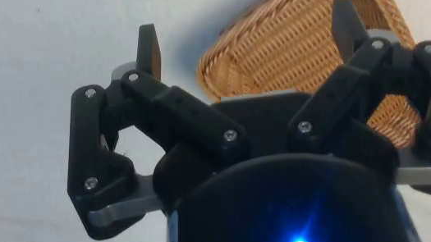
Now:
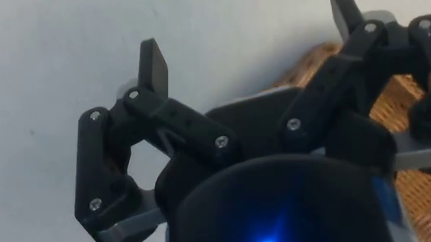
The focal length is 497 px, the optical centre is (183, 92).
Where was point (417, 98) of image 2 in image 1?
[386, 14]
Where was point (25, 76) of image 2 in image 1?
out of view
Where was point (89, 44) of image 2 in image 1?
out of view
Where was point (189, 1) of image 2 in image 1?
out of view
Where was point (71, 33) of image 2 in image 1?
out of view
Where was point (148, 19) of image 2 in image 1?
out of view
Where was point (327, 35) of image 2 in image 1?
out of view
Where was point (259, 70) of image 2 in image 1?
out of view
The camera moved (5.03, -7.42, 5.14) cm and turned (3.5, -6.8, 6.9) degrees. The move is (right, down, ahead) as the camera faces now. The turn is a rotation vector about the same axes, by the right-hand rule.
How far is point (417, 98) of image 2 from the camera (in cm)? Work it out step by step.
Same point in image 1: (386, 14)
Lens distortion: small
Corrected for the turn = (386, 14) rotated by (-3.5, 6.8, -6.9) degrees = (446, 13)
Disparity in y = 13 - 98 = -85 px
Pixels from centre = 13 - 92 = -79 px
Depth = (focal length × move down - pixels from centre × move ahead) / disparity = (497 × (-7.42) - (-79) × 5.14) / (-85) = (-3687.74 - (-406.06)) / (-85) = -3281.68 / (-85) = 38.6 cm
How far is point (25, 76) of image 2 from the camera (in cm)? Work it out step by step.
Same point in image 1: out of view, so can't triangulate
Depth by eye ≈ 43.6 cm
